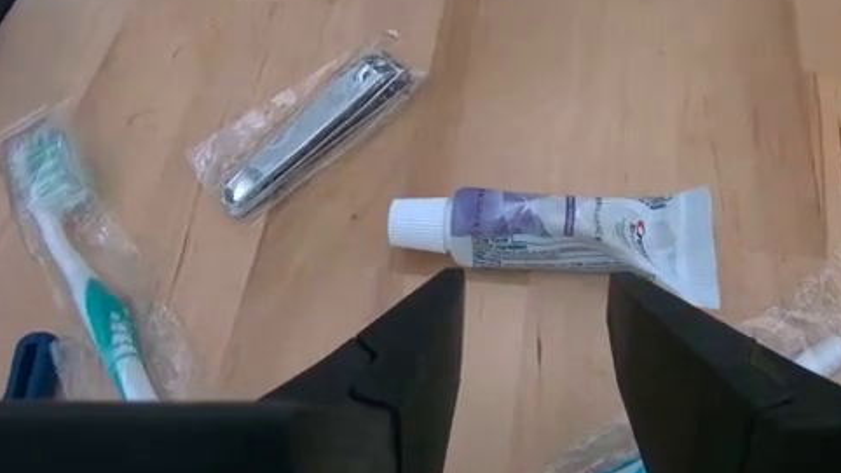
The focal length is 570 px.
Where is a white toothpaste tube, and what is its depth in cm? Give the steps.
Pixel: (496, 227)
Opposite edges: (423, 249), (714, 247)
Size in the image = √((714 − 423)² + (249 − 247)²) = 291 px
Actual size ≈ 8.7 cm
Distance = focal length × actual size / size in the image = 570 × 8.7 / 291 = 17.0 cm
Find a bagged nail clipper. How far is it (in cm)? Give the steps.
Pixel: (287, 138)
Opposite edges: (211, 189), (401, 65)
Size in the image = √((401 − 211)² + (189 − 65)²) = 227 px
Actual size ≈ 8.1 cm
Distance = focal length × actual size / size in the image = 570 × 8.1 / 227 = 20.3 cm
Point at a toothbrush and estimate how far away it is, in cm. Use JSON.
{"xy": [42, 163], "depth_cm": 19.5}
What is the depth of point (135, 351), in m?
0.172
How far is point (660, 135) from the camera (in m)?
0.199
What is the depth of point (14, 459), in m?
0.034
